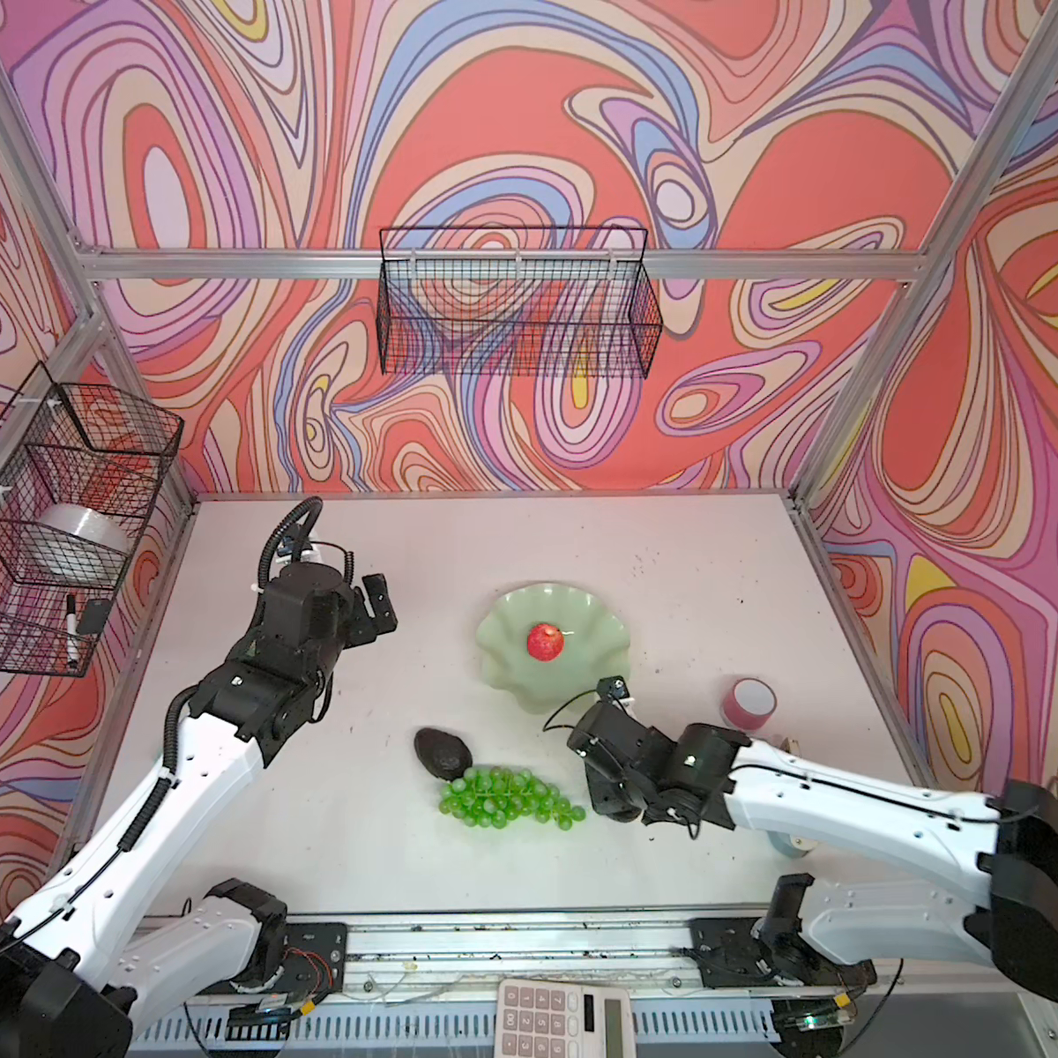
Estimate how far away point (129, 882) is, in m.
0.421
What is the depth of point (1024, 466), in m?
0.780
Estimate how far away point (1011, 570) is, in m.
0.799
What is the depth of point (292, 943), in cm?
74.9
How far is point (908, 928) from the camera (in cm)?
53.2
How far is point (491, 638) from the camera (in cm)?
98.2
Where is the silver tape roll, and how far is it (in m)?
(102, 535), 0.748 m
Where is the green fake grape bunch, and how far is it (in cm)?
(487, 797), 83.7 cm
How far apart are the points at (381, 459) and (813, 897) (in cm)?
92.4
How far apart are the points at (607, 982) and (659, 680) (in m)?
0.414
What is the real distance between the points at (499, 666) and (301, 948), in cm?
43.5
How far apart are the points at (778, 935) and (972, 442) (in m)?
0.672
